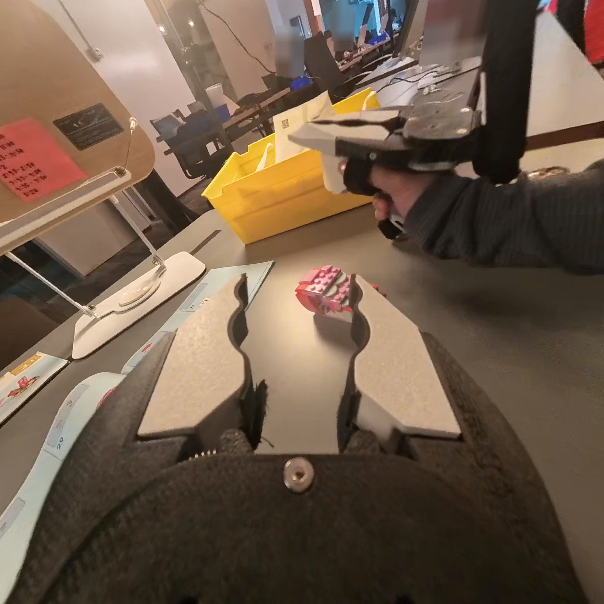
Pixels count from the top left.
<question>Depth-wise, which is further back, the grey table at pixel (457, 343) or the yellow bin at pixel (277, 196)? Format: JSON</question>
<answer>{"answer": "yellow bin"}</answer>
<question>closer one? the point at (438, 383) / the point at (296, 375)
Format: JSON</question>
<answer>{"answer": "point at (438, 383)"}</answer>
<question>Let me know the depth of the point at (35, 64). I need it in cm. Format: JSON</question>
<answer>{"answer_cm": 32.2}</answer>
<question>the camera and the point at (79, 291) less than 400cm apart? Format: JSON</question>
<answer>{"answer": true}</answer>
<question>What depth would a depth sensor at the camera report for the point at (184, 309)? I need it in cm. Format: JSON</question>
<answer>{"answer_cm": 35.4}</answer>
